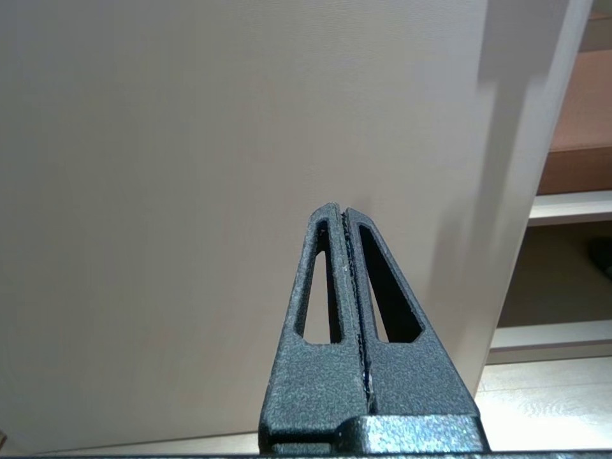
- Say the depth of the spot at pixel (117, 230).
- 21.0 in
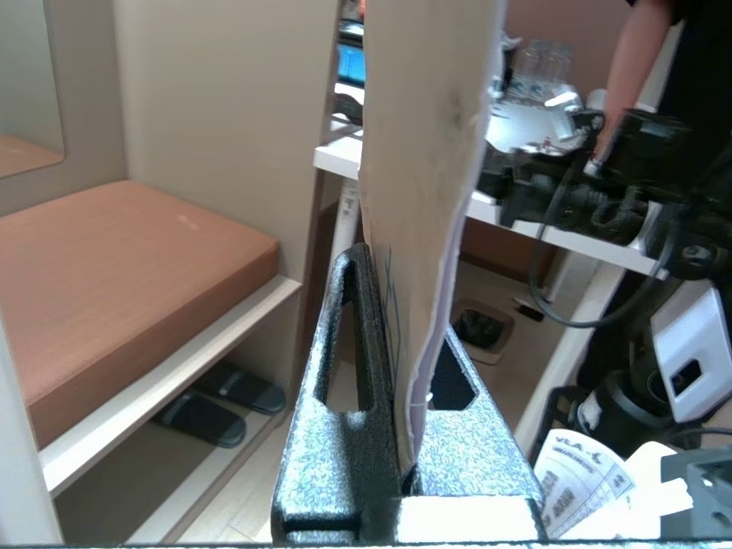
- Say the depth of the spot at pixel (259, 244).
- 38.5 in
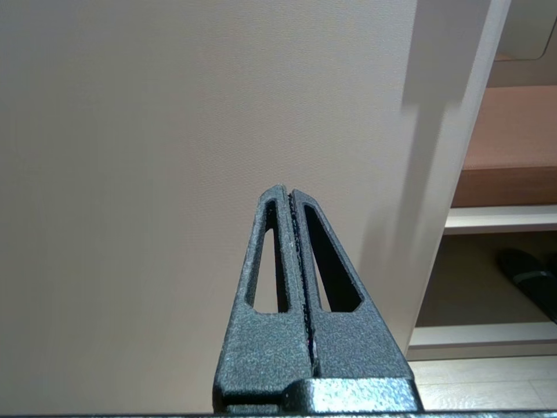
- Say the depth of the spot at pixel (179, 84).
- 17.0 in
